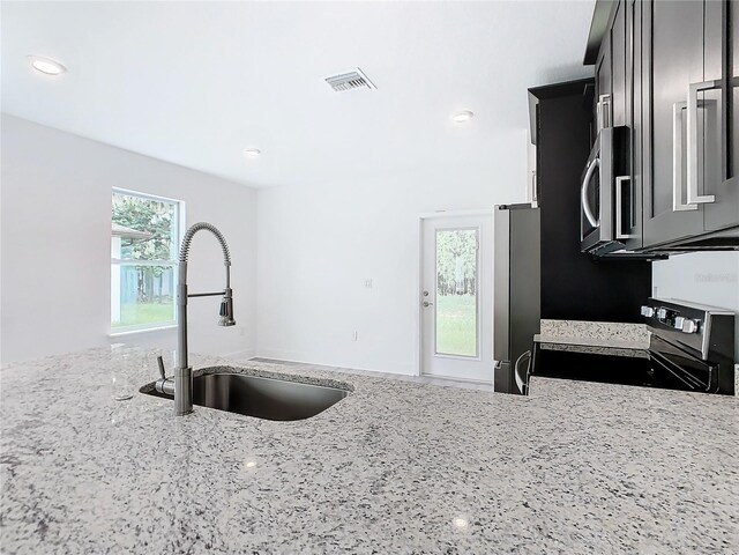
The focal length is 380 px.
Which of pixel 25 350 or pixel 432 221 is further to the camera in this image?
pixel 432 221

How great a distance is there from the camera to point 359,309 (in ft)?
16.1

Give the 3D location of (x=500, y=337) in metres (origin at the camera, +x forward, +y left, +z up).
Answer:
(2.34, -0.81, -0.37)

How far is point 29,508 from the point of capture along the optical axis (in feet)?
1.88

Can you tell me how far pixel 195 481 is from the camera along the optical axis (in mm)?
633

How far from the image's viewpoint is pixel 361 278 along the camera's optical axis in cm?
490

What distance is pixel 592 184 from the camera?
1.46m

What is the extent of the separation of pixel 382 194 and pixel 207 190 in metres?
2.24

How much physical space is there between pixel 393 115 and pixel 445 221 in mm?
1735

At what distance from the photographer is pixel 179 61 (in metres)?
2.25

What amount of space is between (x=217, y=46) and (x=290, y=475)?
7.54ft

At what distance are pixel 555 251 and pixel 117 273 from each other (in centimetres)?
406

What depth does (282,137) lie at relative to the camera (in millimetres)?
3520

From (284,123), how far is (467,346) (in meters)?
3.01

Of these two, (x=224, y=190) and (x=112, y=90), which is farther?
(x=224, y=190)

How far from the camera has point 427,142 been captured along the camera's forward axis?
145 inches

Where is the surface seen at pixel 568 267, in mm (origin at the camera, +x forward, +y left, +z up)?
(2230, -1177, 58)

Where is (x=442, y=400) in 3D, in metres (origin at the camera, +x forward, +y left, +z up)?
(1.05, -0.20, -0.34)

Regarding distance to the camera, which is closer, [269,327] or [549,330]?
[549,330]

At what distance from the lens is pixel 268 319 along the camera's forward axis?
18.2ft

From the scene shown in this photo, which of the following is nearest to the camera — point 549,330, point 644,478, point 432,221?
point 644,478

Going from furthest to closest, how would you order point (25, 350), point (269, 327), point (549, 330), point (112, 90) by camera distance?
point (269, 327)
point (25, 350)
point (112, 90)
point (549, 330)

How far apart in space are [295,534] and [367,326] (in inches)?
172
